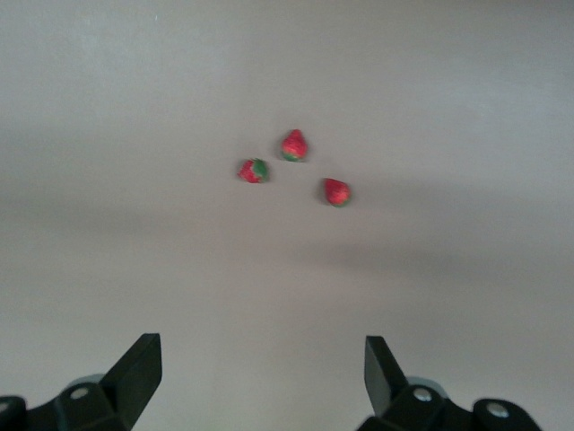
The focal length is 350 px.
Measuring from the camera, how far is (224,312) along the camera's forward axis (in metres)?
0.514

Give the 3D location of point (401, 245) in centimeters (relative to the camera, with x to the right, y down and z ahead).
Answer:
(15.7, 4.0, 48.5)

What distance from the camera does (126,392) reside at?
11.8 cm

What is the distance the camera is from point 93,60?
41.2cm

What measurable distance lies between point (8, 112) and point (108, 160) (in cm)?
13.1

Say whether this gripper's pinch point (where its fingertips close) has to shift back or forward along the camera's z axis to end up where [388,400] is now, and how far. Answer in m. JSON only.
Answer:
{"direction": "back", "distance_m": 0.050}

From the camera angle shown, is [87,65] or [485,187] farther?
[485,187]

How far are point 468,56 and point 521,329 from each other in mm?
407

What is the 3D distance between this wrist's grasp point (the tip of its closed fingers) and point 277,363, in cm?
41.2

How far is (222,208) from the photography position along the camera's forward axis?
46.9 cm

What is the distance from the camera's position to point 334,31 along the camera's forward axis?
15.96 inches

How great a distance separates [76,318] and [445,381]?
580 mm

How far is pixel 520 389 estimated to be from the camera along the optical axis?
558mm

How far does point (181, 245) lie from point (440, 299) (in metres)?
0.383

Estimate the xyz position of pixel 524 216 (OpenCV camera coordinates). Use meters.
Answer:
(0.323, 0.000, 0.472)

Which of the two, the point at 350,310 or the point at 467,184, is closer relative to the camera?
the point at 467,184

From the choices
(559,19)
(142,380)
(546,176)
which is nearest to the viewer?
(142,380)

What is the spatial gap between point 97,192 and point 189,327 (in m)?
0.233

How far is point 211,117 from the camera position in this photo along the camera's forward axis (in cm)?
43.4

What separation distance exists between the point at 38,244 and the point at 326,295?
1.358 feet

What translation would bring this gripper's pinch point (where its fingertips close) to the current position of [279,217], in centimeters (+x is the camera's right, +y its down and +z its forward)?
(-0.3, -5.9, 31.0)

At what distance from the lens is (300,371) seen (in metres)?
0.544

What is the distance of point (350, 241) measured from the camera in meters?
0.483

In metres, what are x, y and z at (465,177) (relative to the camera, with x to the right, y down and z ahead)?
(0.234, -0.052, 0.456)

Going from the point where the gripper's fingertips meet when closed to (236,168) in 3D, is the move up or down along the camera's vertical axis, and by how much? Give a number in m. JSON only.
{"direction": "up", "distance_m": 0.123}

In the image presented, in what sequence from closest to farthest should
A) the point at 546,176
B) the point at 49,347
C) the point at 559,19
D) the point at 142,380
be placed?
the point at 142,380 < the point at 559,19 < the point at 546,176 < the point at 49,347
